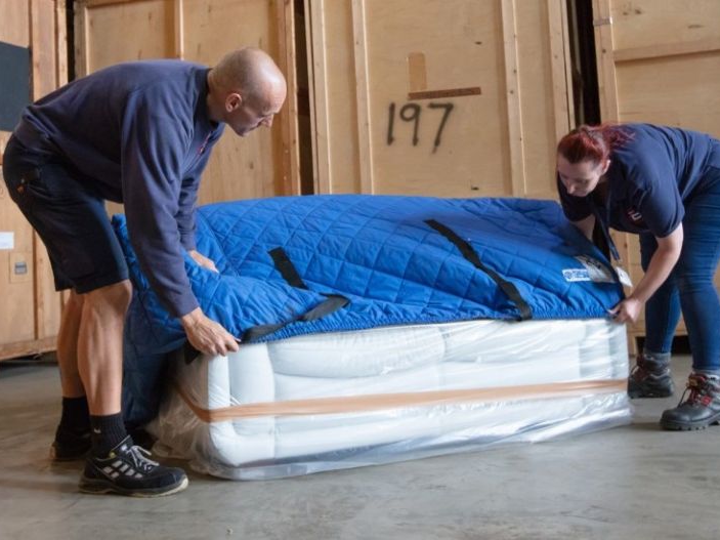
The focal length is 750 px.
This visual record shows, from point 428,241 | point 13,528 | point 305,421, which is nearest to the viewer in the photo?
point 13,528

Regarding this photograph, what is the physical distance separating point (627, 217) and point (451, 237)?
1.64 feet

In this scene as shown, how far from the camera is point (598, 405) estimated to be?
209 centimetres

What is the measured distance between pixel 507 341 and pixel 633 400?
780mm

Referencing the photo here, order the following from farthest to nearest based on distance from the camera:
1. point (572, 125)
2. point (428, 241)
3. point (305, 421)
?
point (572, 125) > point (428, 241) > point (305, 421)

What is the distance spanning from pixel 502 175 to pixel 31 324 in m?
2.39

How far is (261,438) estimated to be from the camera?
5.58 ft

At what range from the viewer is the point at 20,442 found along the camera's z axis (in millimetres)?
2218

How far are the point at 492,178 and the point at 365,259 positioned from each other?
166 centimetres

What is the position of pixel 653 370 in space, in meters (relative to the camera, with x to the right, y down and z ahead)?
(0.98, 0.33, 2.49)

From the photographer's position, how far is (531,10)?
3.47 meters

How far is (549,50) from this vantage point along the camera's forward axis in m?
3.45

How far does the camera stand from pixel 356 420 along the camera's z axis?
1796mm

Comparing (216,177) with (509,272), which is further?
(216,177)

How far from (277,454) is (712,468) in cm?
99

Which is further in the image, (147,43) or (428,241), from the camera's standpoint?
(147,43)

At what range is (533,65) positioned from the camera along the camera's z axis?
3.47m

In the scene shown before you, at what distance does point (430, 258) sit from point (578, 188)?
428 millimetres

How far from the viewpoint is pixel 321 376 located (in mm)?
1766

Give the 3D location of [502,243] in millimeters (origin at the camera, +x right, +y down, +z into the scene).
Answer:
(409, -77, 2154)

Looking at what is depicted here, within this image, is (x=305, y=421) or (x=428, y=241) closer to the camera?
(x=305, y=421)

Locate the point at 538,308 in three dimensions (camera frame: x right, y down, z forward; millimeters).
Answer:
(468, 102, 1968)

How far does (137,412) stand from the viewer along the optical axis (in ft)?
6.53
